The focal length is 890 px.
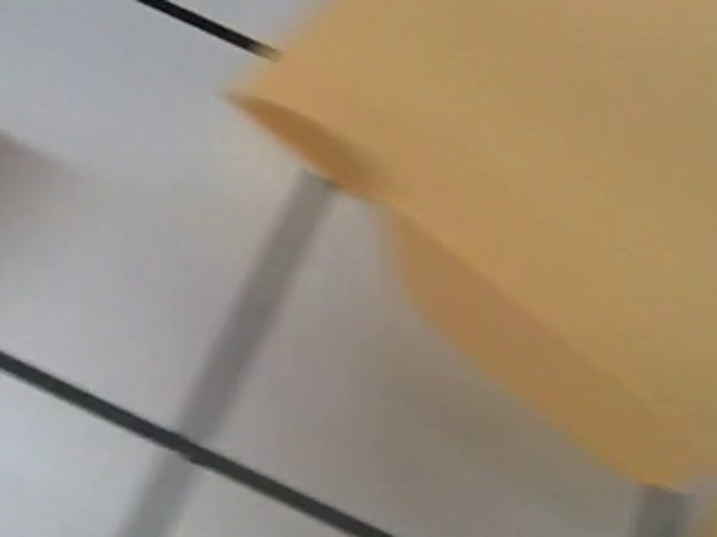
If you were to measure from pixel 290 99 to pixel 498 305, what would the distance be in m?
0.071

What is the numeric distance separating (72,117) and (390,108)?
77 mm

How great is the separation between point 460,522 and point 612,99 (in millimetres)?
122

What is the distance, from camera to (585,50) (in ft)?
0.817

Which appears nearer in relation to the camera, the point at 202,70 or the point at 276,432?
the point at 276,432

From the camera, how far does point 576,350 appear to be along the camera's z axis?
0.678 ft

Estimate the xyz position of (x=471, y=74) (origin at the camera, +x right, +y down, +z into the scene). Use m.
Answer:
(0.029, -0.049, 0.237)

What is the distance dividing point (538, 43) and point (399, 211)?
2.68 inches

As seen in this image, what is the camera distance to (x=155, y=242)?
19.7 cm

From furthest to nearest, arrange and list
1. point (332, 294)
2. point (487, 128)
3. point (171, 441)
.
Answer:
point (487, 128)
point (332, 294)
point (171, 441)

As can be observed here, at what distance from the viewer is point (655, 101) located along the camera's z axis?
247 mm

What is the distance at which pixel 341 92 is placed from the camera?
0.224 meters

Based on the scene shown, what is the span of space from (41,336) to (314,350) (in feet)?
0.193

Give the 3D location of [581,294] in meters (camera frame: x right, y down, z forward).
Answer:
(0.052, 0.006, 0.213)

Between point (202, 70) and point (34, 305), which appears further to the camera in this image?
point (202, 70)

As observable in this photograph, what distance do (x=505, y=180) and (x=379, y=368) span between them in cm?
6.0

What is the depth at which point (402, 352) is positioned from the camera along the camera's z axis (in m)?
0.199

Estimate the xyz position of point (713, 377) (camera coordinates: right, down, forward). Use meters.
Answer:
(0.083, 0.026, 0.213)

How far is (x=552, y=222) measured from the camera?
221 millimetres

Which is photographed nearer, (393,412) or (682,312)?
(393,412)

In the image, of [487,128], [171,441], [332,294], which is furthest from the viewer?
[487,128]

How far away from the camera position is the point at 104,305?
18.8 centimetres

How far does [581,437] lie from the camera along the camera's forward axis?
0.199m
